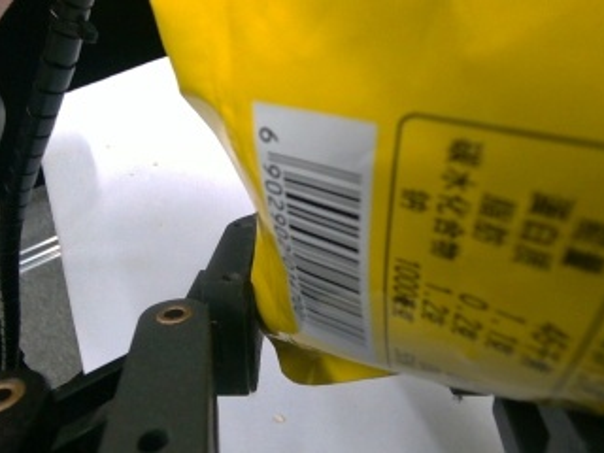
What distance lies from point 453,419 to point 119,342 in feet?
0.471

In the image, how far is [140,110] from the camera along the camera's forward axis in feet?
1.006

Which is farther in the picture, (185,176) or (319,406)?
(185,176)

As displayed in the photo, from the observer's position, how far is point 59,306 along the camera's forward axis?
100.1 centimetres

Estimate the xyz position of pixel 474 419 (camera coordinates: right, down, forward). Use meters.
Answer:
(0.062, 0.069, 0.145)

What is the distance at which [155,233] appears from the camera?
0.743ft

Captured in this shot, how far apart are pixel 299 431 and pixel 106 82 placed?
1.036 feet

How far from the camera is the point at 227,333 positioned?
0.253 feet

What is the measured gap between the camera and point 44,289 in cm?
104.5

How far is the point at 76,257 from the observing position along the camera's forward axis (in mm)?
222

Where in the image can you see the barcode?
(321, 246)

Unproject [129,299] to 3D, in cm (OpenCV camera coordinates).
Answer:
(-8.5, 3.6, 20.0)

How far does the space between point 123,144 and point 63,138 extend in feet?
0.175

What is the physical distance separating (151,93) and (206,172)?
0.114 meters

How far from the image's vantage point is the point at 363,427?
0.488 ft

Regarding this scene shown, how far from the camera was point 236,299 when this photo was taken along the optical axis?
7.7 centimetres

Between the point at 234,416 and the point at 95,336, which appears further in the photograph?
the point at 95,336

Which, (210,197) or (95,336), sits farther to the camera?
(210,197)
